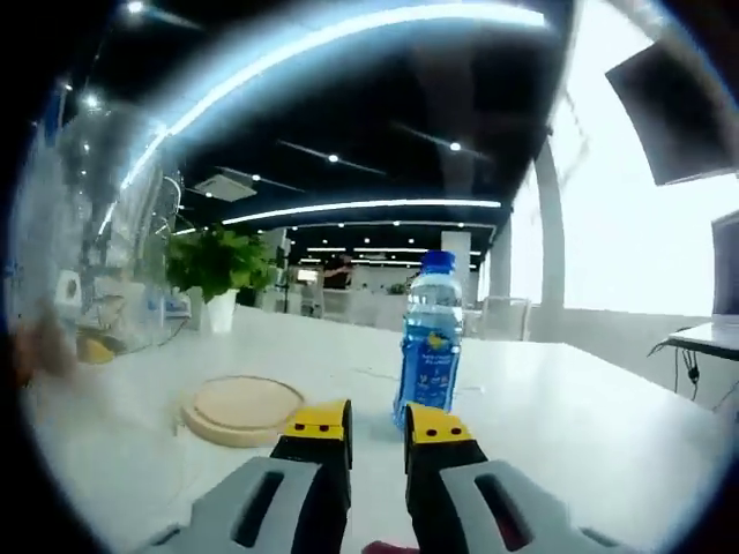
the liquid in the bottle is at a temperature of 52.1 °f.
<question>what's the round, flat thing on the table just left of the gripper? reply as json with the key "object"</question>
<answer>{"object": "round wooden coaster"}</answer>
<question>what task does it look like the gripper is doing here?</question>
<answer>it looks like it's reaching toward the things on the table, maybe to pick up the bottle or move it to the coaster.</answer>
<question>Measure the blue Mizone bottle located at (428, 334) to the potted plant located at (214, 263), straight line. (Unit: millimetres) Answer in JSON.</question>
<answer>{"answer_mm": 573}</answer>
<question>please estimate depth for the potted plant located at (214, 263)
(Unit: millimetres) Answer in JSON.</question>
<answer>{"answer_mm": 534}</answer>
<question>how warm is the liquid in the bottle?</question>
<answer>the liquid in the bottle is at 52.1 °f.</answer>
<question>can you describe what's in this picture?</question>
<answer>a gripper with yellow and black fingers is over a white table with a blue-capped bottle, a round wooden disc and a potted plant, in a big office-like room with a dark ceiling and strip lights.</answer>
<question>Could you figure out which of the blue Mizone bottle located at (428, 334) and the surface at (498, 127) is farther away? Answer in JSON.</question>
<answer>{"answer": "surface at (498, 127)"}</answer>
